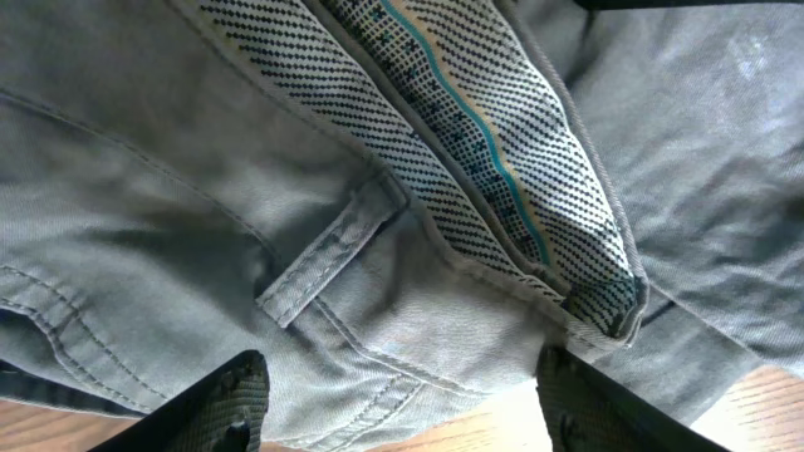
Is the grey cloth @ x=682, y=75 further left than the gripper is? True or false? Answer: False
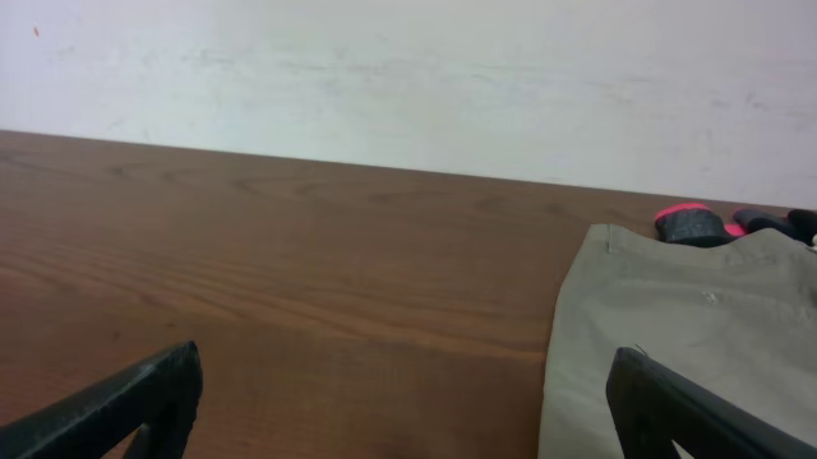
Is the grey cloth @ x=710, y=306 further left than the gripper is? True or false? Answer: False
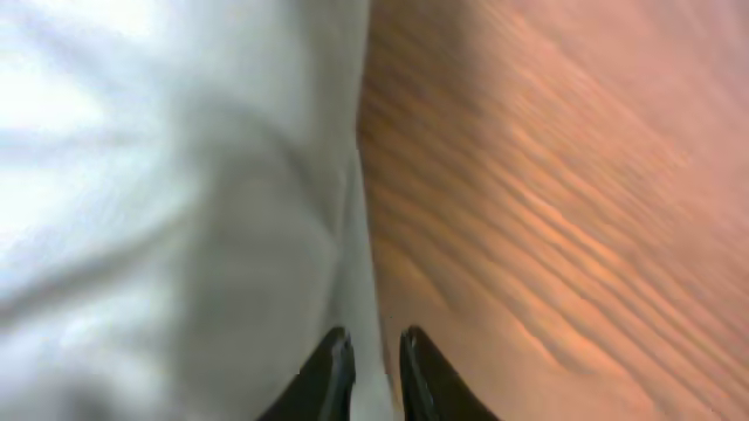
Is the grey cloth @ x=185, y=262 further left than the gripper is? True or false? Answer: True
